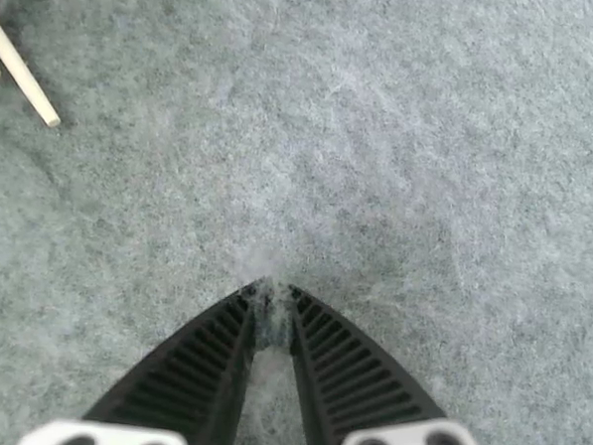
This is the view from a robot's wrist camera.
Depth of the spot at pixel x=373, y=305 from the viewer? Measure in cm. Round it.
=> 18
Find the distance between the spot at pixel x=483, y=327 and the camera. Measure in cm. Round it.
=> 19
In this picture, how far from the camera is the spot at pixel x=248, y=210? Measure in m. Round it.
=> 0.17
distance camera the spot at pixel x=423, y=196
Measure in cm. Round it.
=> 20
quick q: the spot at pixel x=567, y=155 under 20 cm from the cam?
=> No
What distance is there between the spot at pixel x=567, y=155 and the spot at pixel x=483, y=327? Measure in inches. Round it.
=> 5
